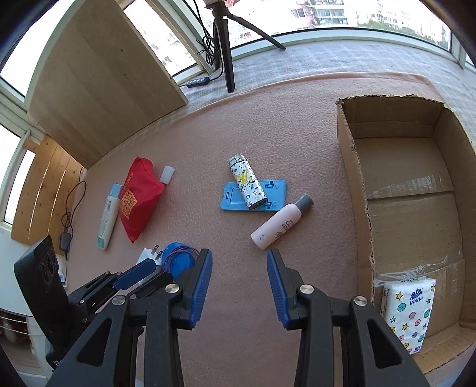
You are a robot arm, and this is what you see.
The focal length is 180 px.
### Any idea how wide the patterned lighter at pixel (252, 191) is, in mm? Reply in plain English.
The patterned lighter at pixel (252, 191) is roughly 22 millimeters across.

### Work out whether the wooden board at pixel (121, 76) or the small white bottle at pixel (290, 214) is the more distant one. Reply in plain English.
Of the wooden board at pixel (121, 76) and the small white bottle at pixel (290, 214), the one sitting further away is the wooden board.

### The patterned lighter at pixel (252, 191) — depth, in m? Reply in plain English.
The estimated depth of the patterned lighter at pixel (252, 191) from the camera is 0.197 meters.

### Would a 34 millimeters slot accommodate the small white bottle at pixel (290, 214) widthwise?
Yes

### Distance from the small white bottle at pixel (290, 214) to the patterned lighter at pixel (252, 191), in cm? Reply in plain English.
The patterned lighter at pixel (252, 191) and the small white bottle at pixel (290, 214) are 4.9 centimeters apart.

